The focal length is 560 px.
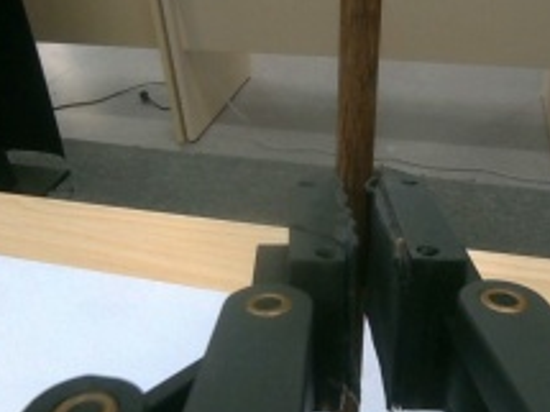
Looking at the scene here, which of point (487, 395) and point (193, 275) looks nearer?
point (487, 395)

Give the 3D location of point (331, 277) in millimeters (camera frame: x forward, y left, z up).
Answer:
(75, -8, -10)

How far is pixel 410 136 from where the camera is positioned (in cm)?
184.1

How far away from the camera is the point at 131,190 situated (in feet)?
5.57

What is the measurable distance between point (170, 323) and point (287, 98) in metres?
1.85

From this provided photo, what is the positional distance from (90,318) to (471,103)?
1.89 m

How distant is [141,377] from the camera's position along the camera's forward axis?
1.088 feet

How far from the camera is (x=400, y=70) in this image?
227.0 centimetres

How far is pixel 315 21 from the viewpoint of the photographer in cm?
152.6

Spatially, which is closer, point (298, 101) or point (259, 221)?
point (259, 221)

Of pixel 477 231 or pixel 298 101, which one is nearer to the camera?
pixel 477 231

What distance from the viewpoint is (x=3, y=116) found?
5.078 ft

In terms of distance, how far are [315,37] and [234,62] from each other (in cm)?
64.0

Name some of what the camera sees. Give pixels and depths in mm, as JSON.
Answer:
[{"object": "upright chopstick", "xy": [361, 24], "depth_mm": 80}]

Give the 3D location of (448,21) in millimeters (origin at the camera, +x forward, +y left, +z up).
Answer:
(1418, -458, 484)

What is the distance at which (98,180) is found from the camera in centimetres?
175.6

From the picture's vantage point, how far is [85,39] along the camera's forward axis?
71.08 inches

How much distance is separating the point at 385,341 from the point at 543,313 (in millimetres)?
25
